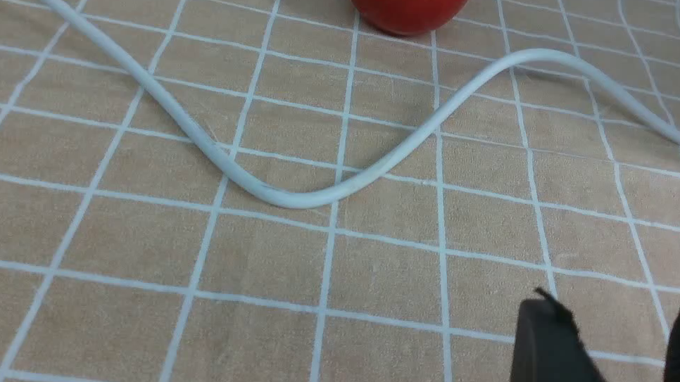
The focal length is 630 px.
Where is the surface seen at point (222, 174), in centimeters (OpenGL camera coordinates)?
(-4.9, 0.7, -26.9)

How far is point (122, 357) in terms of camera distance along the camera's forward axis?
205 millimetres

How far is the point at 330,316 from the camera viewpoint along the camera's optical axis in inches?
9.19

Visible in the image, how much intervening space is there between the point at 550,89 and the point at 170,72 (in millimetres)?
220

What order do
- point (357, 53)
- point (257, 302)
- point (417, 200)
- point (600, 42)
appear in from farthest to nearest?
point (600, 42) → point (357, 53) → point (417, 200) → point (257, 302)

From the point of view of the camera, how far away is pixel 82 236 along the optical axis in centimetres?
23.2

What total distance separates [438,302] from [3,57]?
8.38 inches

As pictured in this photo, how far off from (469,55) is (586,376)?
0.315 meters

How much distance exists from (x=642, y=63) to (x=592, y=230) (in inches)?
7.19

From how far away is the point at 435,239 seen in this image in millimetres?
272

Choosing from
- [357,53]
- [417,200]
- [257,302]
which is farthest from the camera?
[357,53]

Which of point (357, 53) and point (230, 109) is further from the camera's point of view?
point (357, 53)

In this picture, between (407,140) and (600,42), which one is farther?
(600,42)

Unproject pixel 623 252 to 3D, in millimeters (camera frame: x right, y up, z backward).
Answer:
(134, -29, -295)

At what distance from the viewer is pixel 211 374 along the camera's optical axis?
208mm

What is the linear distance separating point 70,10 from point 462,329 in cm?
22.2

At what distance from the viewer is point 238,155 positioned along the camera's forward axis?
27.9 cm

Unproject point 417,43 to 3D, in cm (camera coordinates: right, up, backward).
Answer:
(4.6, 8.9, -37.8)

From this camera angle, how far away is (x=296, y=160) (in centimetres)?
28.4

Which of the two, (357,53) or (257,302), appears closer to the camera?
(257,302)

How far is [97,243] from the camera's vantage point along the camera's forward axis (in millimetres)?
232

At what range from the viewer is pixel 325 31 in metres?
0.362

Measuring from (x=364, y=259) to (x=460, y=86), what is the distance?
147 mm
